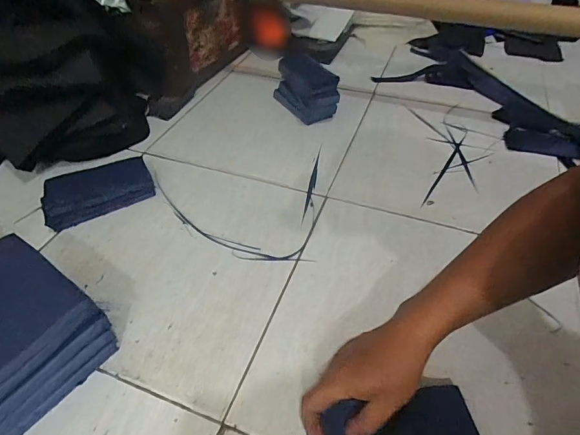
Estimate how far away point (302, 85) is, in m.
0.808
